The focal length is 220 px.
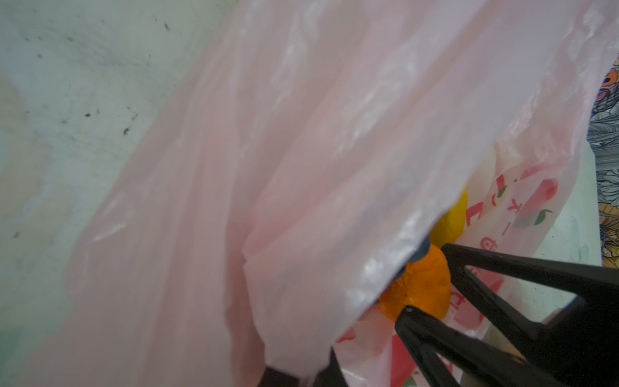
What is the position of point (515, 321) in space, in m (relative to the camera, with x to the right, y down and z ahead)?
(0.115, 0.067, 0.131)

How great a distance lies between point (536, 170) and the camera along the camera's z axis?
172 mm

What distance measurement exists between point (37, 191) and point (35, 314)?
44 millimetres

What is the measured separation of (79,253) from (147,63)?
0.283 ft

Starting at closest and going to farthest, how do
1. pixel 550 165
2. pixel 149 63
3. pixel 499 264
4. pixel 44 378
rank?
pixel 44 378, pixel 149 63, pixel 499 264, pixel 550 165

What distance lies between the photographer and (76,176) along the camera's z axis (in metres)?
0.092

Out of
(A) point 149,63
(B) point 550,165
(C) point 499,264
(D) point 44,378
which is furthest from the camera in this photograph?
(B) point 550,165

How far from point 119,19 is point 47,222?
0.299 feet

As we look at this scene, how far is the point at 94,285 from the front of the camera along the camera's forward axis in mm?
93

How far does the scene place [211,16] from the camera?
124 millimetres

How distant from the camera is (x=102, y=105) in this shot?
98mm

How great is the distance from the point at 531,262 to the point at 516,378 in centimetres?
7.2

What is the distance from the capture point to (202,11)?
4.80 inches

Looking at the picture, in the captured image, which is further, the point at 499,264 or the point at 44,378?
the point at 499,264

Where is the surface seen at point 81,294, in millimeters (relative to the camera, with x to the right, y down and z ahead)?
(-93, 39, 91)

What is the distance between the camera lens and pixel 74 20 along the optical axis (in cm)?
9.5

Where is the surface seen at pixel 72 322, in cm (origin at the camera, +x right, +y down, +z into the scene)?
(-9.4, 4.8, 8.9)

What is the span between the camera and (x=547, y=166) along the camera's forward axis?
0.169 metres

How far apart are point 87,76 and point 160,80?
0.091ft

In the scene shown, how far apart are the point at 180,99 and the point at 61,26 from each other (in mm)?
51

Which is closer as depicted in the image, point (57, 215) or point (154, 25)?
point (57, 215)

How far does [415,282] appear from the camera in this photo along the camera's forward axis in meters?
0.123

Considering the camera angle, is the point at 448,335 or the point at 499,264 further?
the point at 499,264
